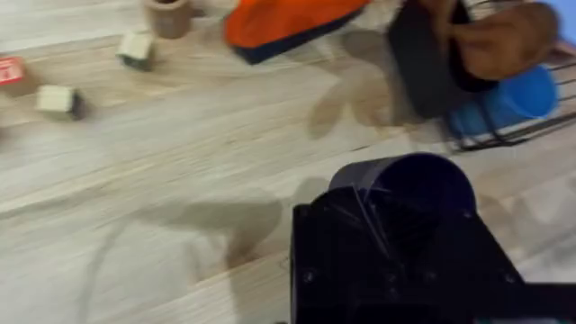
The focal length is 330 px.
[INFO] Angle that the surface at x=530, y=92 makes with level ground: 82°
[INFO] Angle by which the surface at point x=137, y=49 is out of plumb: 83°
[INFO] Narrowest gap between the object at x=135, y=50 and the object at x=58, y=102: 6 centimeters
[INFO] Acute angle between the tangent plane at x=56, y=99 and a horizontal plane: 4°
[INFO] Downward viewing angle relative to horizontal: 71°
